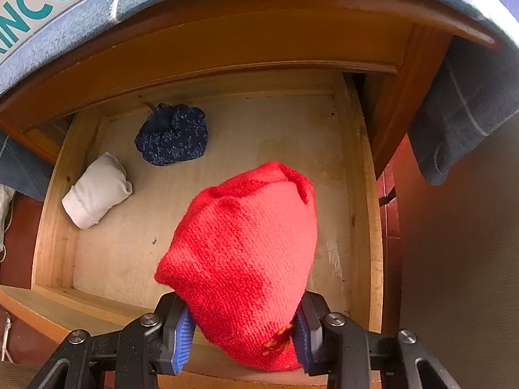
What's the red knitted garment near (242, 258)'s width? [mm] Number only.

54

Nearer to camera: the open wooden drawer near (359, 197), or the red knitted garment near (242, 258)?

red knitted garment

